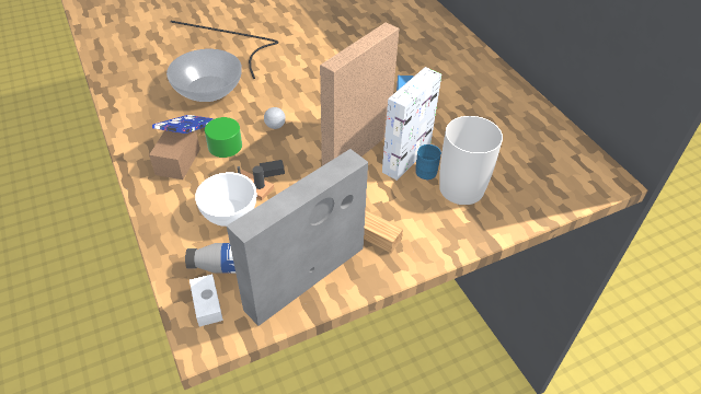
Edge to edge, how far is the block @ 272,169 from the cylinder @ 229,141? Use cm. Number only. 6
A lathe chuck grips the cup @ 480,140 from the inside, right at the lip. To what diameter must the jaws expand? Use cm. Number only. 9
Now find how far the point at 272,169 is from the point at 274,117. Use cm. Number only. 12
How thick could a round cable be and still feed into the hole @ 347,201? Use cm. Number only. 2
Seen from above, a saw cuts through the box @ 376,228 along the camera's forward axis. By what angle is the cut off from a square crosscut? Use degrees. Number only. 33
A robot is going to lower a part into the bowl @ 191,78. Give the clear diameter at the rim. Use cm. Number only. 14
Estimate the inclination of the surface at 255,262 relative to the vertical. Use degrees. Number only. 0
